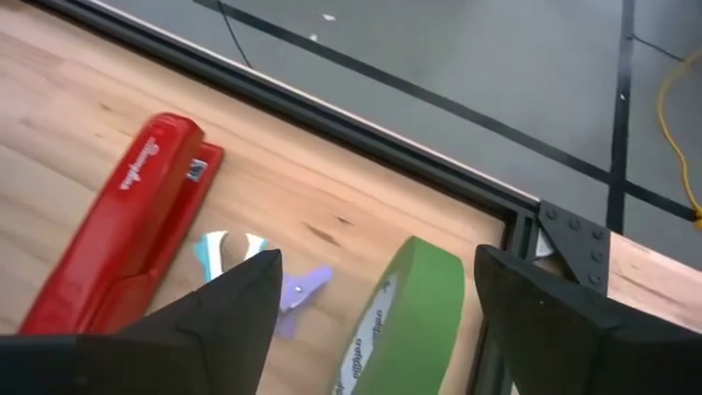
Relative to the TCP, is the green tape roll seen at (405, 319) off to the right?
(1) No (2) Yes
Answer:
(2)
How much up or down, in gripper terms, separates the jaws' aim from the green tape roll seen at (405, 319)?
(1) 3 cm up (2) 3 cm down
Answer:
(2)
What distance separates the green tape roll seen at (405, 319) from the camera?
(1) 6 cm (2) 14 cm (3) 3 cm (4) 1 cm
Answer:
(2)
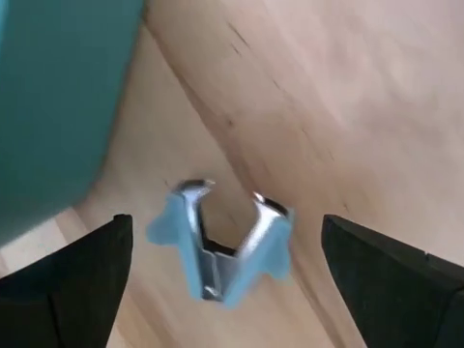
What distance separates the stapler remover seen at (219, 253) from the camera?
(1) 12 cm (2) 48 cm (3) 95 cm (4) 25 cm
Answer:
(1)
